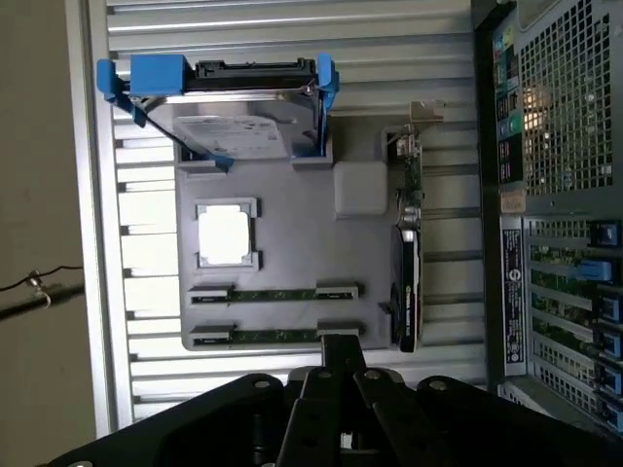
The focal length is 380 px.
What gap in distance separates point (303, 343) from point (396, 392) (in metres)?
0.257

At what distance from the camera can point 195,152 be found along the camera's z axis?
0.306 meters

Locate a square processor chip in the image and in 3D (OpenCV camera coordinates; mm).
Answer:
(226, 234), at (-73, -3, 331)

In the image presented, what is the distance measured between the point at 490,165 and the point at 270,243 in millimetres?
205

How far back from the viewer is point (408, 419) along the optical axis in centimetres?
8.3

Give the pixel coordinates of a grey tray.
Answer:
(292,242)

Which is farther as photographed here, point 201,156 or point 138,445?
point 201,156

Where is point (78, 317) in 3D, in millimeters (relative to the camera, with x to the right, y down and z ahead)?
(-736, 253, 1202)

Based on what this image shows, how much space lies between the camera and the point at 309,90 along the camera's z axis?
0.197 m

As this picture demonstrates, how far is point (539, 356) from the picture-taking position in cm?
31.7

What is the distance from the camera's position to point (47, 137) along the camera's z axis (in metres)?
1.189

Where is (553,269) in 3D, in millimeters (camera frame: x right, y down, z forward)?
(186, 24, 292)

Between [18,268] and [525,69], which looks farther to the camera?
[18,268]

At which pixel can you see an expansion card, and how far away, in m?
[408,263], 0.271 m

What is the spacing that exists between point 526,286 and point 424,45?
0.766ft

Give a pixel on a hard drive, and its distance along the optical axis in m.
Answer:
(238, 137), 0.264 m

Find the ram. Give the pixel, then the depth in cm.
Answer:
(272, 336), 34.6 cm

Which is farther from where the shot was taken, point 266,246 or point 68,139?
point 68,139

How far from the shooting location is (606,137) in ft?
0.685

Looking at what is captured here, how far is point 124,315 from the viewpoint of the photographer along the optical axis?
35.5 centimetres

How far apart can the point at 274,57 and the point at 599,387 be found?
13.84 inches

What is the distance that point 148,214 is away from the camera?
352mm
